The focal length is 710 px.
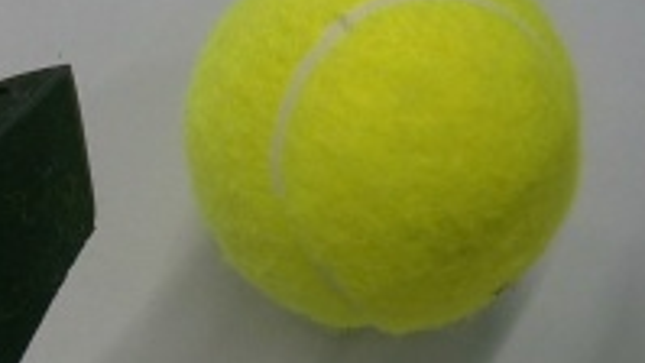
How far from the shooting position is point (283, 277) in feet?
0.345

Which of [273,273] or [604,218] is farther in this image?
[604,218]

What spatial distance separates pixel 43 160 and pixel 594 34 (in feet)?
0.467

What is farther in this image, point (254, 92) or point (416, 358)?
point (416, 358)

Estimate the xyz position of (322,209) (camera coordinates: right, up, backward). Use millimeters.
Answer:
(0, -4, -94)

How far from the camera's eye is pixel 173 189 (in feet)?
0.492

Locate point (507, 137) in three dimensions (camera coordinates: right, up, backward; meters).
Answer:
(0.025, 0.006, -0.093)

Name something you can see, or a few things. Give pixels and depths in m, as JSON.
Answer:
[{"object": "tennis ball", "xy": [384, 134], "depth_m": 0.090}]

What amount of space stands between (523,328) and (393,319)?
0.049 m

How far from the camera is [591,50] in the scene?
0.175 meters

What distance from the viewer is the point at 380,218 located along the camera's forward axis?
0.303 ft

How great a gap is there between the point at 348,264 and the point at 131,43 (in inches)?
3.66

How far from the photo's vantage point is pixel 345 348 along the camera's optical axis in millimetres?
140

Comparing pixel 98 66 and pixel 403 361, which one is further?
pixel 98 66

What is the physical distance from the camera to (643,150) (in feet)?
0.538

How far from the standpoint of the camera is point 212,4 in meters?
0.170

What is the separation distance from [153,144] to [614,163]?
105mm

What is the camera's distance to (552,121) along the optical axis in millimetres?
99
